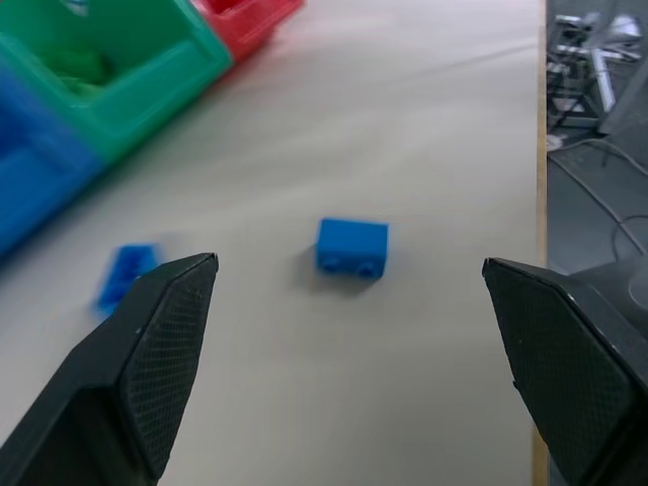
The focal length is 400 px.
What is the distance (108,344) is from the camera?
6.1cm

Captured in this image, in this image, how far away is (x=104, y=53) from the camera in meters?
0.292

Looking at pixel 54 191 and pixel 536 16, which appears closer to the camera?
pixel 54 191

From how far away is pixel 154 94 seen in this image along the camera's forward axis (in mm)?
225

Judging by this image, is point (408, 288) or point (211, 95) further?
point (211, 95)

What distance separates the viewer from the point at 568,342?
0.069 meters

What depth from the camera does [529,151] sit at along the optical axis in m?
0.243

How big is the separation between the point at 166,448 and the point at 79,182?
0.163m

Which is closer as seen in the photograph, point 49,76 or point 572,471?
point 572,471

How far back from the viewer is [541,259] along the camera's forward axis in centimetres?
18.4

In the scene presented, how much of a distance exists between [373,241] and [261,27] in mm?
216

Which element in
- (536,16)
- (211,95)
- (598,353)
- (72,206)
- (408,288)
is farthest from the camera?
(536,16)

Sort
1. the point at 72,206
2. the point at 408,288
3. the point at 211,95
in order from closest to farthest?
1. the point at 408,288
2. the point at 72,206
3. the point at 211,95

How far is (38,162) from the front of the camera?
17.6 cm

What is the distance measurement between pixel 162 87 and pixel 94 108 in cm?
4.5

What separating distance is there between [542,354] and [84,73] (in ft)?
1.081

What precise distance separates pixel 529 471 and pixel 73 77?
34.7 cm

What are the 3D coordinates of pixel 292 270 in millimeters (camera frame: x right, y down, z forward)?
(-15, 12, 187)

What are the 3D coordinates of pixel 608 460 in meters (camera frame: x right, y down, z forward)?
(0.044, 0.033, 0.061)

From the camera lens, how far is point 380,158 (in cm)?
24.0

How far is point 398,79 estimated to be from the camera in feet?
1.011

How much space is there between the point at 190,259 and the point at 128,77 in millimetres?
173

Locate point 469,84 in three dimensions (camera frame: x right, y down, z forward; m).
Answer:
(0.111, -0.122, 0.301)
